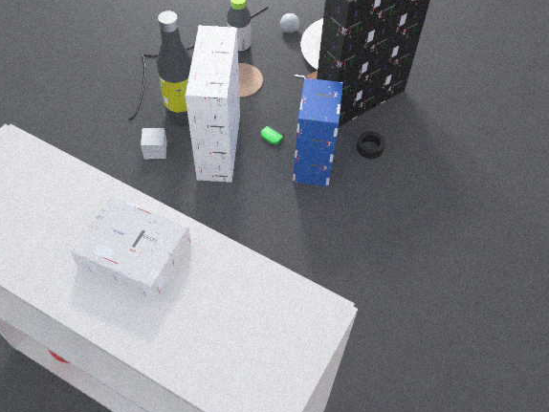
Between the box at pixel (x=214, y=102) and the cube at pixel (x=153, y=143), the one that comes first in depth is the box.
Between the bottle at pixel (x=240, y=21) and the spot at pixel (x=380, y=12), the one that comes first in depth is the spot at pixel (x=380, y=12).
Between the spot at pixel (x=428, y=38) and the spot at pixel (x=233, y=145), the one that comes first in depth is the spot at pixel (x=233, y=145).
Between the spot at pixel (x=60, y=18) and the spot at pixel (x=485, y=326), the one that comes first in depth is the spot at pixel (x=485, y=326).
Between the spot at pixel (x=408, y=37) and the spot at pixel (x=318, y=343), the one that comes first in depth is the spot at pixel (x=318, y=343).
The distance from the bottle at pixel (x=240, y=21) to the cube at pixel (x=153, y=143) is 30.3 centimeters.
